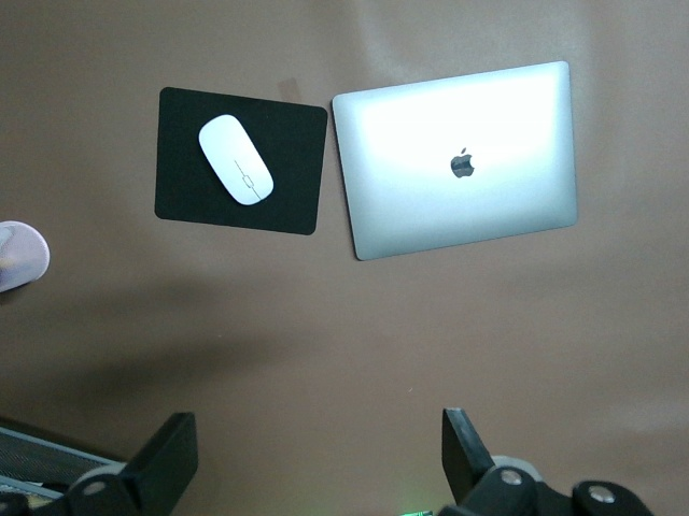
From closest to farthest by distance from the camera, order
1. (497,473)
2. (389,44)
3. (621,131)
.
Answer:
(497,473) → (389,44) → (621,131)

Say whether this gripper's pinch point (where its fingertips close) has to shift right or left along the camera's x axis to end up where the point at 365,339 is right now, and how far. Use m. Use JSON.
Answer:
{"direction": "right", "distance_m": 0.035}

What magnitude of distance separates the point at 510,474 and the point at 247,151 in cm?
47.3

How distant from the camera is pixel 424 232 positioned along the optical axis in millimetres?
550

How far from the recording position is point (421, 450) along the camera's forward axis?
0.614 m

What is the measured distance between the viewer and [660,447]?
2.080 feet

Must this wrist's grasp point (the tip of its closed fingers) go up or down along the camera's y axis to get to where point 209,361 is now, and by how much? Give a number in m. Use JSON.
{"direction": "down", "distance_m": 0.074}

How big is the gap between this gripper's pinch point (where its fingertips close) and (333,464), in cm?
50.4

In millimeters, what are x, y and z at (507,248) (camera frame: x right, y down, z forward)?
(217, -19, 565)

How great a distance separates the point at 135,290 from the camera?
1.794 ft

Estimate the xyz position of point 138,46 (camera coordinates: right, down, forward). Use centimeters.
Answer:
(-25.0, -25.8, 49.3)

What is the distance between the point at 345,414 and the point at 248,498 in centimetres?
19.5

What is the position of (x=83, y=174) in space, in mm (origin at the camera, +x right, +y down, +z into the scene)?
(-330, -110, 516)

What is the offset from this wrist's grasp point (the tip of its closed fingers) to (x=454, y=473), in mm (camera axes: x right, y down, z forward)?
(44, 4, -34)

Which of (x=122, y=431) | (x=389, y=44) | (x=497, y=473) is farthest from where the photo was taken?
(x=122, y=431)

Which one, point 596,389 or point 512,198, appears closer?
point 512,198

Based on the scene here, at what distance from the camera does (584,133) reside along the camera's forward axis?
1.780 ft

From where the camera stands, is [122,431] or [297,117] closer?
[297,117]

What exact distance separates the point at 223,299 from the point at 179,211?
127 mm

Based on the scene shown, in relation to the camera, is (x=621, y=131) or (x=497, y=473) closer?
(x=497, y=473)

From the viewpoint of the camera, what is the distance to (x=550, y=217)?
21.92 inches

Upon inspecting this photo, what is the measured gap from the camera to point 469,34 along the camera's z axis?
1.684 feet

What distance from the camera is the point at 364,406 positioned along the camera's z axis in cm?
59.6

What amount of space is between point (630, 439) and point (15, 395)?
0.889 metres

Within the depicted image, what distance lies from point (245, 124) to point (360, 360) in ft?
1.139

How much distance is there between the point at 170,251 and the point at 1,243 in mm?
185

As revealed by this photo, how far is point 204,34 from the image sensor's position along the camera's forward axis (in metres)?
0.495
